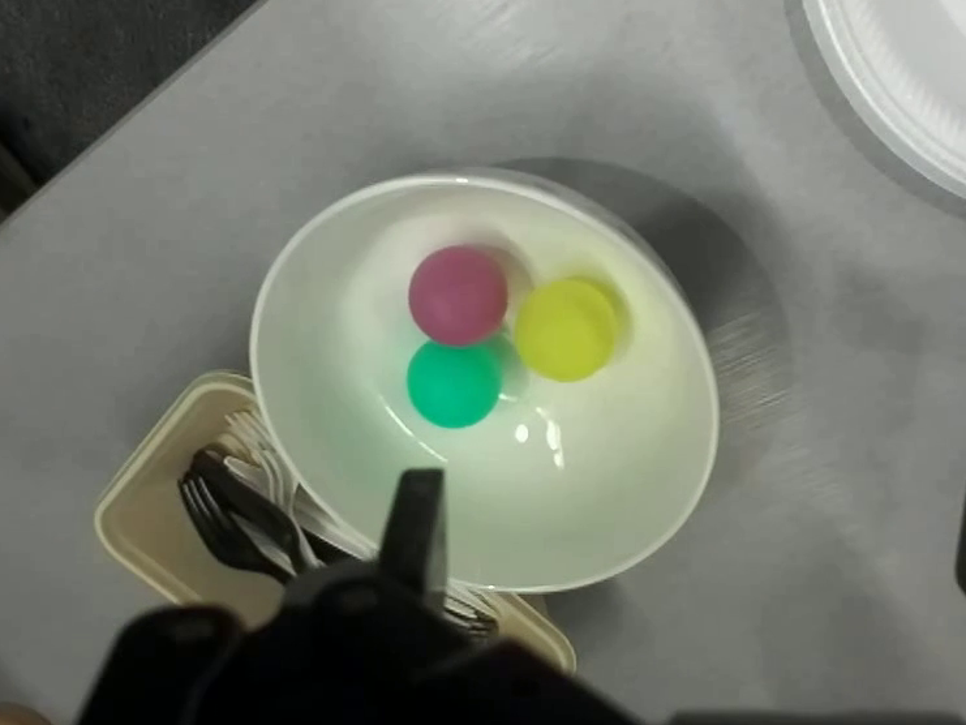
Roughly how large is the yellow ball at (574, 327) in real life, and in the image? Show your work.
Physical size ≈ 4.1 cm
Edge pixels: (517, 347), (617, 313)
Size in pixels = √((617 - 517)² + (347 - 313)²) = 106 px
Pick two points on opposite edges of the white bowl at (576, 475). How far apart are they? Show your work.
Physical size ≈ 17.3 cm
Edge pixels: (272, 268), (707, 479)
Size in pixels = √((707 - 272)² + (479 - 268)²) = 483 px
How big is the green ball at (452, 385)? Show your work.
Physical size ≈ 3.8 cm
Edge pixels: (407, 385), (501, 385)
Size in pixels = 501 - 407 = 94 px
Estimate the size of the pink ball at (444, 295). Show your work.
Physical size ≈ 3.9 cm
Edge pixels: (408, 295), (507, 295)
Size in pixels = 507 - 408 = 99 px
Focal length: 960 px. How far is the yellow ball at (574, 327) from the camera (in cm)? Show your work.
Distance from the camera = focal length × physical size / size in pixels = 960 × 4.1 / 106 = 37.1 cm
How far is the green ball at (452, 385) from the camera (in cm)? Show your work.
Distance from the camera = focal length × physical size / size in pixels = 960 × 3.8 / 94 = 38.8 cm
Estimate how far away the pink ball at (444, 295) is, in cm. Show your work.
Distance from the camera = focal length × physical size / size in pixels = 960 × 3.9 / 99 = 37.8 cm
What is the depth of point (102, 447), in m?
0.518
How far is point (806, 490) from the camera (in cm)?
41.9
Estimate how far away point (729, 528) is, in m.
0.439
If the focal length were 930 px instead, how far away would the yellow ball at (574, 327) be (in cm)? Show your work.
Distance from the camera = focal length × physical size / size in pixels = 930 × 4.1 / 106 = 36.0 cm
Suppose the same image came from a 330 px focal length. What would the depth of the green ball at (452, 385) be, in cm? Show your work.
Distance from the camera = focal length × physical size / size in pixels = 330 × 3.8 / 94 = 13.3 cm
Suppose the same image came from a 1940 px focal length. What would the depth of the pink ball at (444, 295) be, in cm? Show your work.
Distance from the camera = focal length × physical size / size in pixels = 1940 × 3.9 / 99 = 76.4 cm
